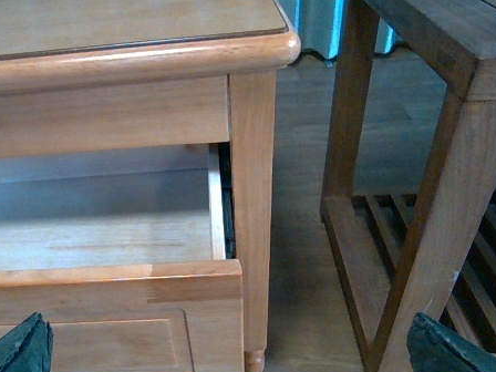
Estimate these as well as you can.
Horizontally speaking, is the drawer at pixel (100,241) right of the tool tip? No.
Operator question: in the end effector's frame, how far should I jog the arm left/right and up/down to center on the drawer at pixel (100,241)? Left by 0.10m; down by 0.18m.
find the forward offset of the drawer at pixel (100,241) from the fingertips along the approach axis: 0.32m.
